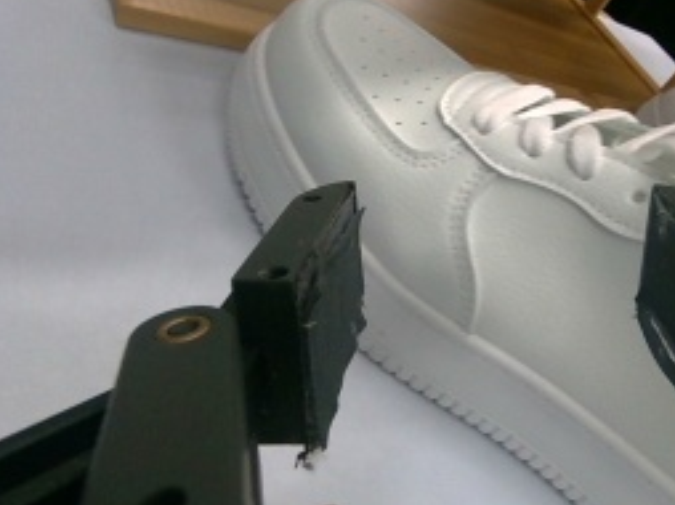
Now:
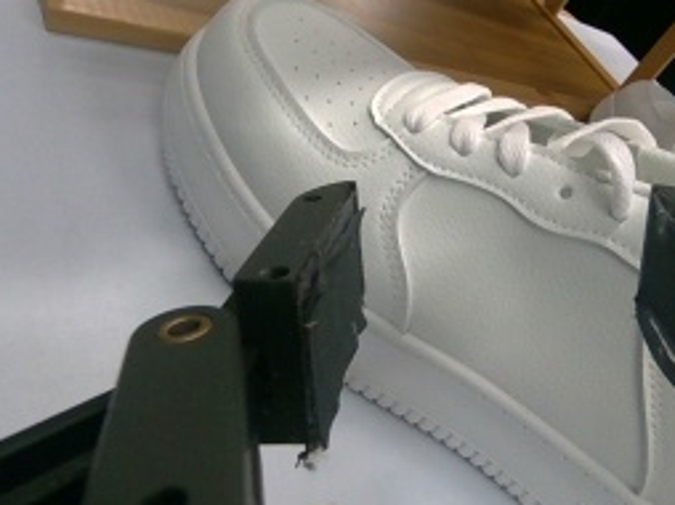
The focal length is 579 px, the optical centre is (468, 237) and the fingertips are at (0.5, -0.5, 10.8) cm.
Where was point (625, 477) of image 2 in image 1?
out of view
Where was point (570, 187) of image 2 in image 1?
[642, 191]
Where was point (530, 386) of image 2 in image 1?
[594, 391]
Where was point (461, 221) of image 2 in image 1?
[529, 223]
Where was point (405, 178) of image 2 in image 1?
[474, 179]
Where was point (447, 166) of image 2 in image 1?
[518, 167]
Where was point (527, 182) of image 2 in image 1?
[598, 185]
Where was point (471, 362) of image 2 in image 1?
[536, 365]
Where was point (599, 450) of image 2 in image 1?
[663, 457]
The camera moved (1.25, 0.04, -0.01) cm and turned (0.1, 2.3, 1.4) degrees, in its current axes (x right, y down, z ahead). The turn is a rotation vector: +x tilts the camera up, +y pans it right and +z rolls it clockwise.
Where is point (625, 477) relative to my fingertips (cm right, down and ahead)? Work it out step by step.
Match in image 1: out of view, so can't triangulate
Estimated depth ≈ 16.2 cm
Right of the camera = (x - centre x) · depth / focal length = (625 - 468) · 16.2 / 579 = 4.4 cm
Down from the camera = (y - centre y) · depth / focal length = (477 - 237) · 16.2 / 579 = 6.7 cm
From the fingertips = (right, down, depth) - fingertips = (4.4, 6.7, 16.2) - (0.5, -0.5, 10.8) = (3.9, 7.2, 5.4) cm
Between the fingers? no
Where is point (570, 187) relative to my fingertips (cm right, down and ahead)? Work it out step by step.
Match in image 1: (642, 191)
Lens distortion: small
Without the rotation = (642, 191) rotated by (-0.1, -2.3, -1.4) degrees = (616, 189)
Parallax in x = 616 - 570 = 46 px
Pixels from centre = 616 - 468 = 148 px
Depth = (focal length · move right - pixels from centre · move ahead) / parallax = (579 · 1.25 - 148 · (-0.01)) / 46 = (723.75 - (-1.48)) / 46 = 725.23 / 46 = 15.8 cm
Right of the camera = (x - centre x) · depth / focal length = (570 - 468) · 15.8 / 579 = 2.8 cm
Down from the camera = (y - centre y) · depth / focal length = (187 - 237) · 15.8 / 579 = -1.4 cm
From the fingertips = (right, down, depth) - fingertips = (2.8, -1.4, 15.8) - (0.5, -0.5, 10.8) = (2.3, -0.9, 5.0) cm
Between the fingers? no
